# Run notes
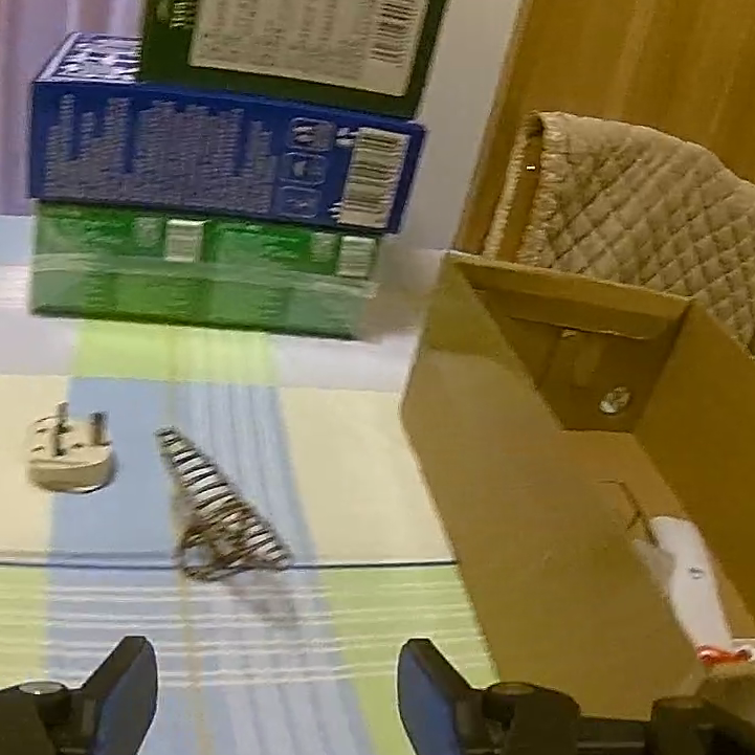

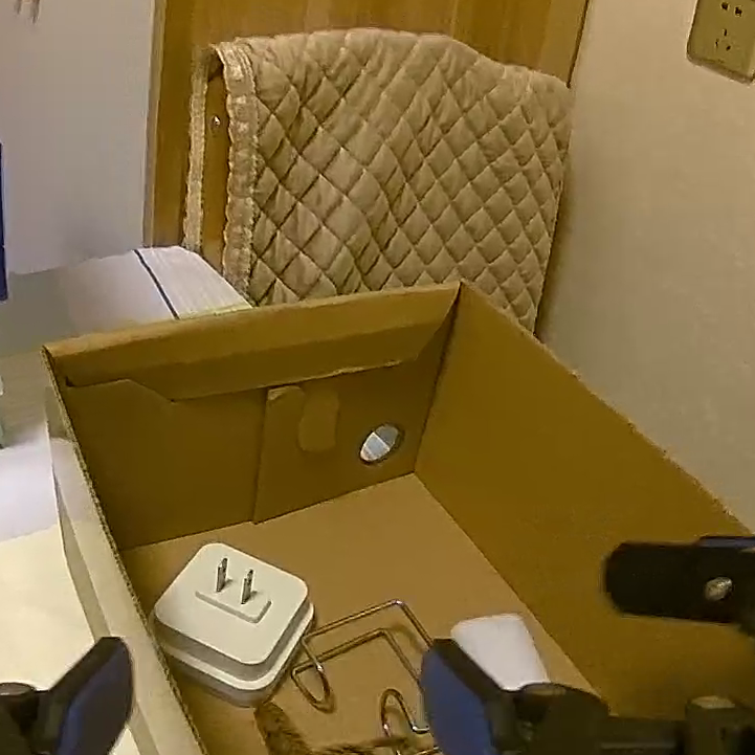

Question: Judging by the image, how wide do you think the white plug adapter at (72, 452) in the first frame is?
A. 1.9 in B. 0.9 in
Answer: A. 1.9 in

